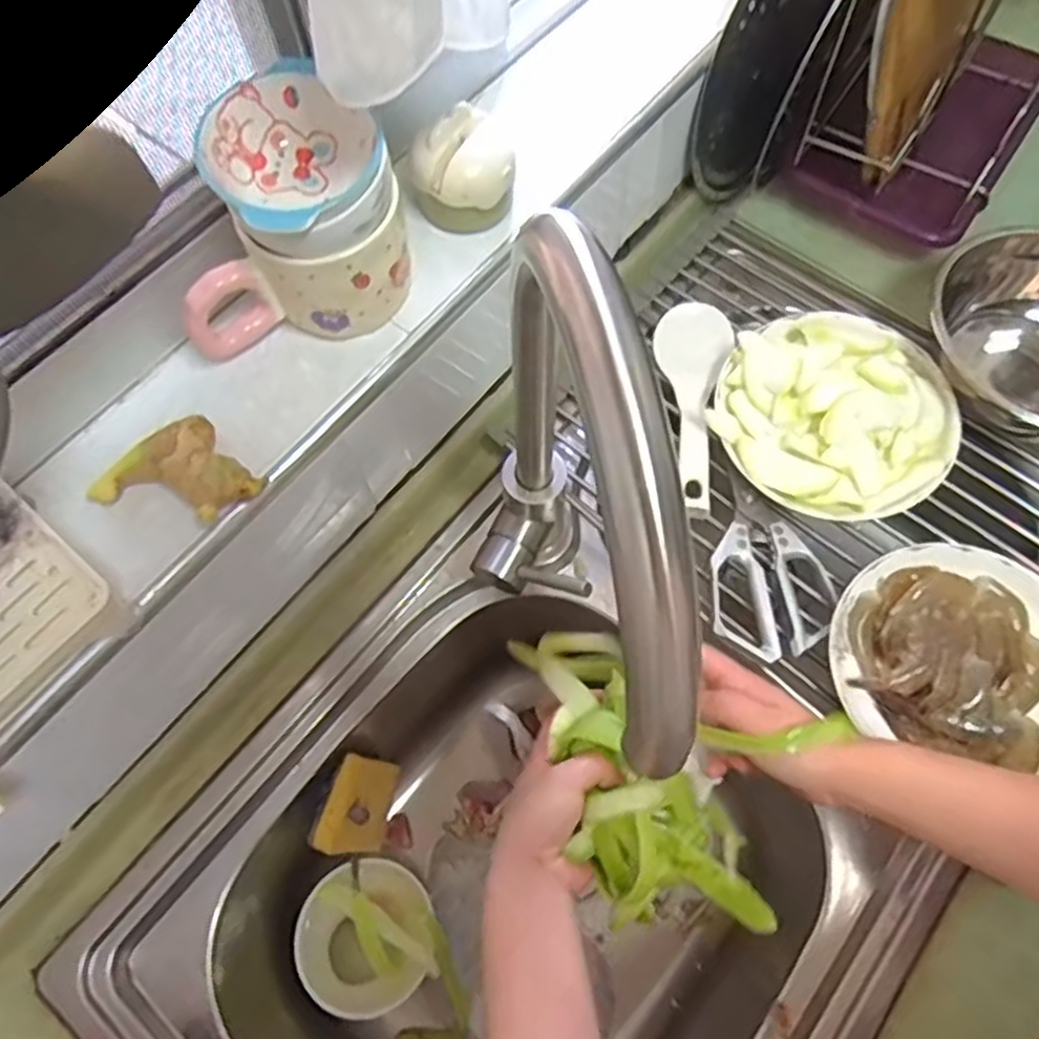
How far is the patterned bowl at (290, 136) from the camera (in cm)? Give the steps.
Endpoints: (228, 89), (347, 207)
Physical size ≈ 8.8 cm
Size in pixels = sqrt((347 - 228)^2 + (207 - 89)^2) = 168 px
Focal length ≈ 750 px
Depth = focal length * physical size / size in pixels = 750 * 8.8 / 168 = 39.3 cm
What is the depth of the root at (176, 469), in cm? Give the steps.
Endpoints: (101, 504), (200, 415)
Physical size ≈ 7.4 cm
Size in pixels = sqrt((200 - 101)^2 + (504 - 415)^2) = 133 px
Depth = focal length * physical size / size in pixels = 750 * 7.4 / 133 = 41.7 cm
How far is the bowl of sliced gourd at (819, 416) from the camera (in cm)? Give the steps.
Endpoints: (706, 419), (961, 419)
Physical size ≈ 20.1 cm
Size in pixels = 961 - 706 = 255 px
Depth = focal length * physical size / size in pixels = 750 * 20.1 / 255 = 59.1 cm
